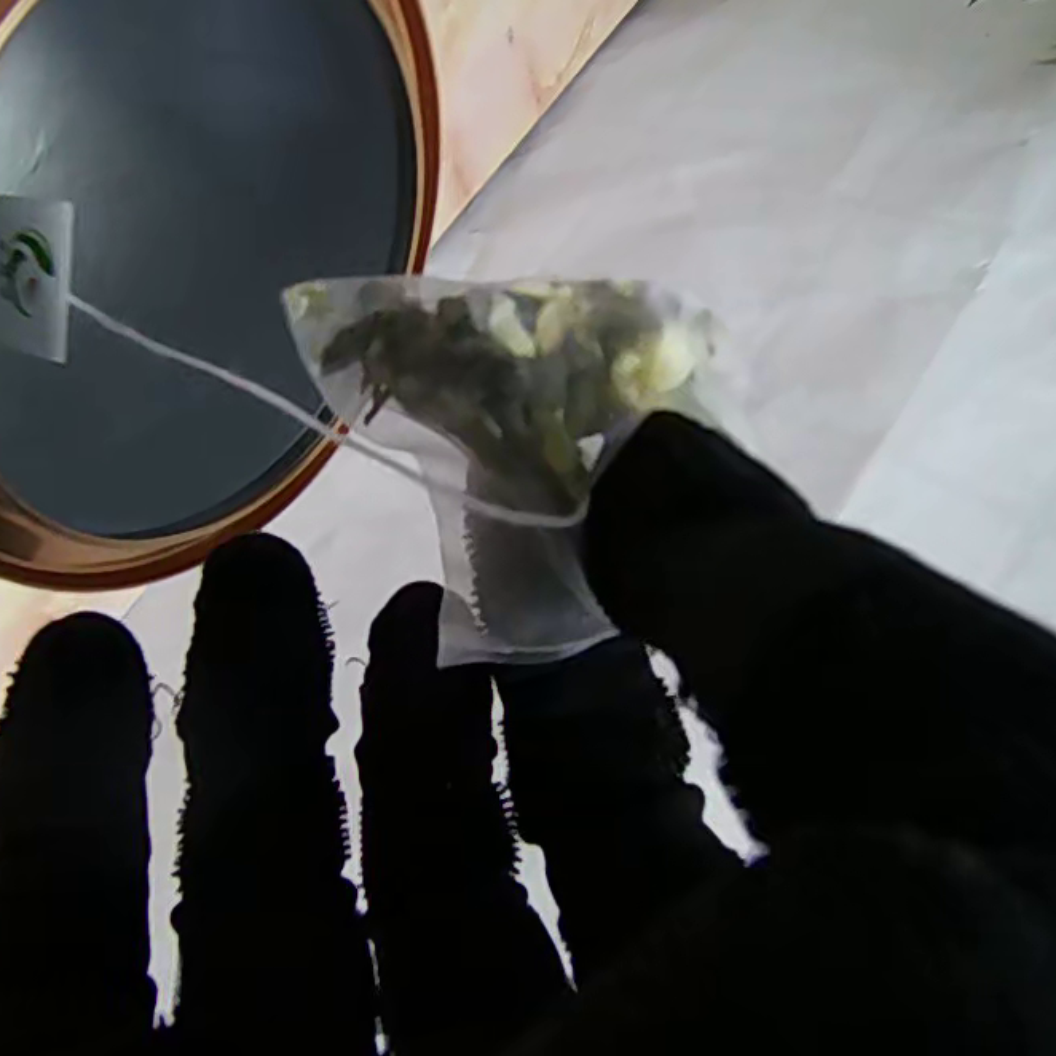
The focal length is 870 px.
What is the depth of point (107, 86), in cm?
9.0
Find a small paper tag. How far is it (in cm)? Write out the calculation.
Pixel: (31, 220)
Edges: (31, 198), (31, 354)
Size in pixels = 354 - 198 = 156 px
Physical size ≈ 1.6 cm
Distance from the camera = focal length × physical size / size in pixels = 870 × 1.6 / 156 = 8.9 cm
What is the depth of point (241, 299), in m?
0.12
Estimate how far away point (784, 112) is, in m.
0.47
